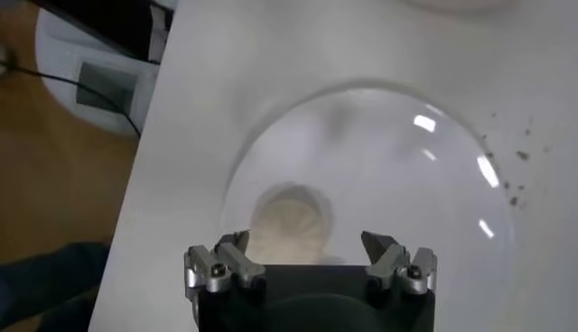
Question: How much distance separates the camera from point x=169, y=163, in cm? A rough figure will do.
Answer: about 34 centimetres

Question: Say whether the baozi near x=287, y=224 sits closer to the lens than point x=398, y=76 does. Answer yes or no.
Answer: yes

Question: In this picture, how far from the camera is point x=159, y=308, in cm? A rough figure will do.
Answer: about 33 centimetres

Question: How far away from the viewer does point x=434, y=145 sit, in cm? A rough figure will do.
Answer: about 34 centimetres

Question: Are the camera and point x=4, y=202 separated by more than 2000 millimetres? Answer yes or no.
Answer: no

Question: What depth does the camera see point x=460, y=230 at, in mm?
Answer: about 342 millimetres

